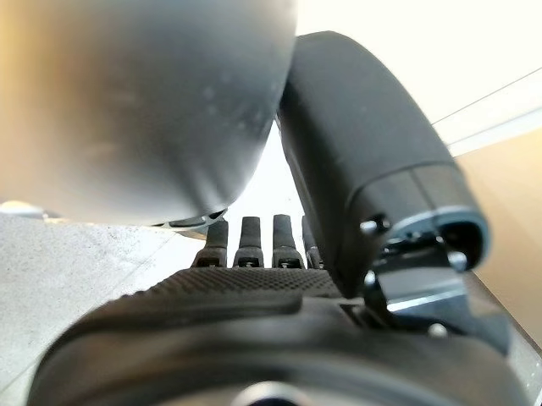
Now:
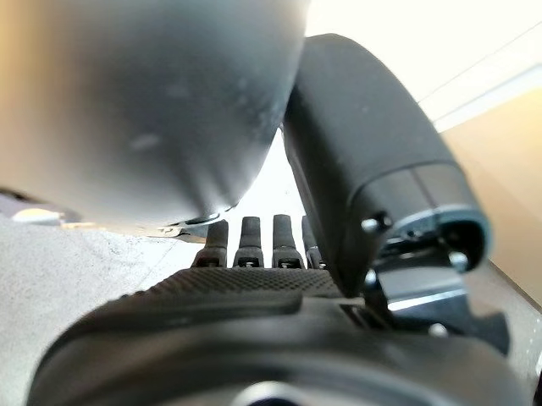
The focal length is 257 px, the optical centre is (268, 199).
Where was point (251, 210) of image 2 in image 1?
[251, 208]
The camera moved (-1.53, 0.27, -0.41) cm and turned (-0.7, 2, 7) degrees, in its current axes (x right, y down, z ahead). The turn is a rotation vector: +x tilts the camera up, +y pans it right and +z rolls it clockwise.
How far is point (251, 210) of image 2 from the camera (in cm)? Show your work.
Same point in image 1: (251, 208)
Lens distortion: small
With the camera's turn undone = (251, 208) rotated by (0.7, -2, -7) degrees = (243, 207)
Shift in x = 243 − 251 = -8 px, too small to triangulate
Depth by eye ≈ 57.4 cm
